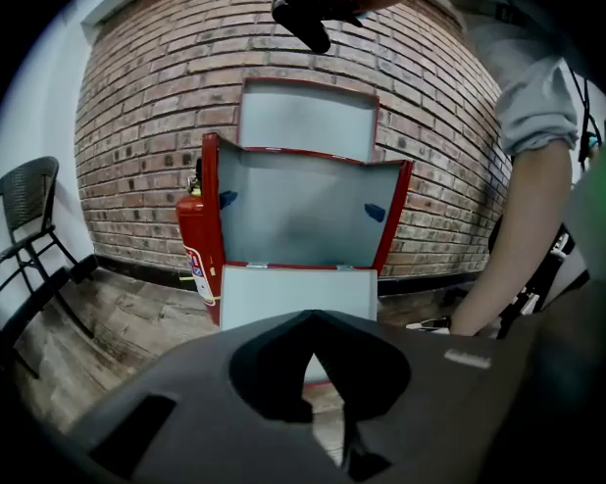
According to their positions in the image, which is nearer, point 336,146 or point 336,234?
point 336,146

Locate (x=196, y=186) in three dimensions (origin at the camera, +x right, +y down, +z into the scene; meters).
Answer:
(-0.237, -0.122, 0.277)

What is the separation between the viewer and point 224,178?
0.25 meters

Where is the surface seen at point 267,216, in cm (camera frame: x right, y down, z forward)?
(-10.1, -7.4, 40.9)

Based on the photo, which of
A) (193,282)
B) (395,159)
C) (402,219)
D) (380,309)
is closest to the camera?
(395,159)

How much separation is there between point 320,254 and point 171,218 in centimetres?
52.9

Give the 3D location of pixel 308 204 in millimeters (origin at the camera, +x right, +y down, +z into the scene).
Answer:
(15, -105, 401)

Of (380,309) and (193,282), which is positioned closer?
(193,282)

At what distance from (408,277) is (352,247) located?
1.395 feet

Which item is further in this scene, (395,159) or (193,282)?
(193,282)

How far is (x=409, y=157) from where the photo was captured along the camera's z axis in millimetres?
374

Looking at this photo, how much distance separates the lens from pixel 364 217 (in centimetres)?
37.3

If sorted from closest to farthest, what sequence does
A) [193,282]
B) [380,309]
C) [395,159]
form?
[395,159]
[193,282]
[380,309]

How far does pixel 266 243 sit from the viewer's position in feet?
1.46

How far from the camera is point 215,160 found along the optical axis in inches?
7.12

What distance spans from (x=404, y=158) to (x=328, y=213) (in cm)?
31.5

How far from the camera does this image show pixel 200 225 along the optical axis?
0.28 metres

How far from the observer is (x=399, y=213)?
239mm

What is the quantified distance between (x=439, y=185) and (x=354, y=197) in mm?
386

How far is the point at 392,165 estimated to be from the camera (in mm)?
226

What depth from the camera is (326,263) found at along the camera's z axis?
490 mm

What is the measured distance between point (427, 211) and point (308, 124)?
1.720 ft

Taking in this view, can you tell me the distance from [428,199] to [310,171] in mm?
459
